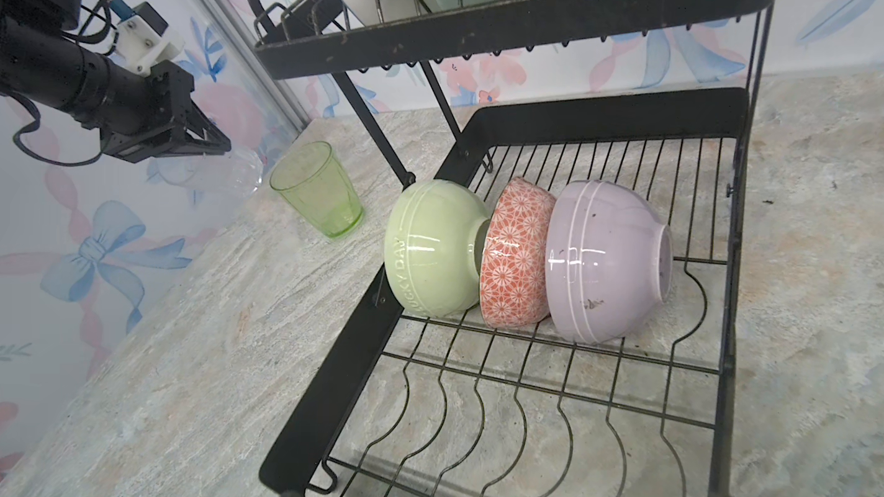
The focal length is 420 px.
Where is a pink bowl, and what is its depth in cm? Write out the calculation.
Position in the image: (518, 255)
Opposite edges: (512, 327), (521, 178)
Apparent span = √((521 - 512)² + (327 - 178)²) = 149 px
Physical span ≈ 10.4 cm
Depth = focal length · physical span / apparent span = 420 · 10.4 / 149 = 29.3 cm
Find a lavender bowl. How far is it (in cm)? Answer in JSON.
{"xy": [605, 267], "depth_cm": 25.8}
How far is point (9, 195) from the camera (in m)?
0.51
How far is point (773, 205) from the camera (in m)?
0.37
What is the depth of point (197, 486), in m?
0.39
